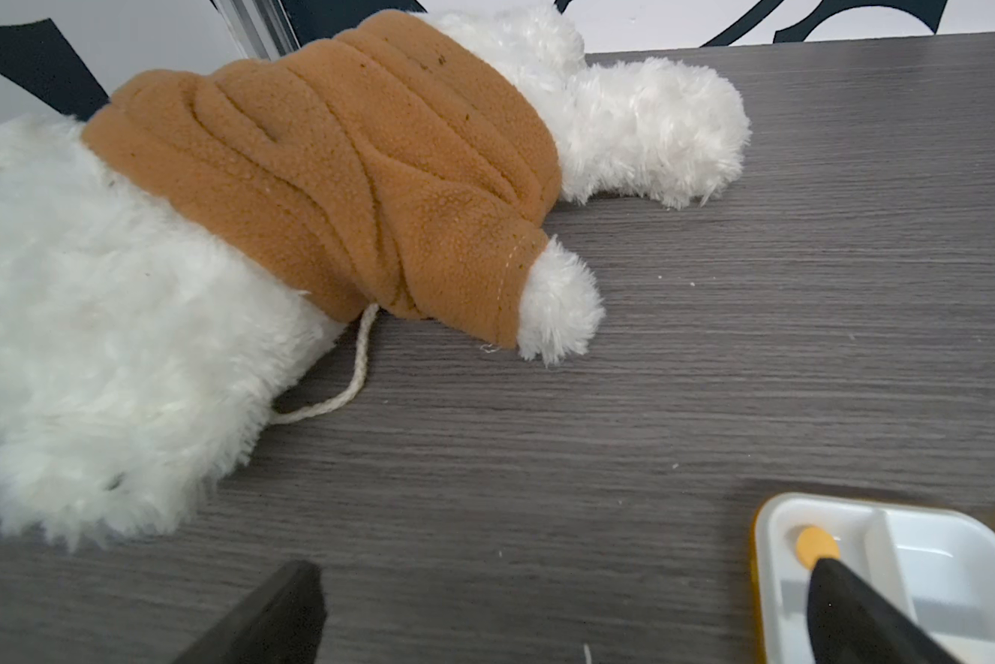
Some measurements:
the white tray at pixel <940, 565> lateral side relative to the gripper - Right.
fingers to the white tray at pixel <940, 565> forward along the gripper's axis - 0.031 m.
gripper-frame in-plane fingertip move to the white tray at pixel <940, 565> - Right 0.107 m, then down 0.033 m.
